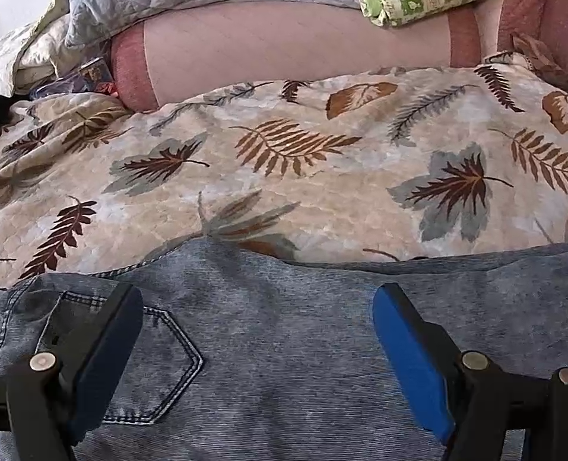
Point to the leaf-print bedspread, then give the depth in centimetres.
column 317, row 164, 42.4 cm
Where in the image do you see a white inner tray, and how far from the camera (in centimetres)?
There isn't a white inner tray in this view.
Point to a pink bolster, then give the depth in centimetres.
column 305, row 51, 62.9 cm
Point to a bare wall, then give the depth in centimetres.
I don't see the bare wall anywhere in the frame.
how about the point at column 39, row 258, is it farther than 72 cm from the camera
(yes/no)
No
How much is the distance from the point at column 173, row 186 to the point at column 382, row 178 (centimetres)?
25.0 cm
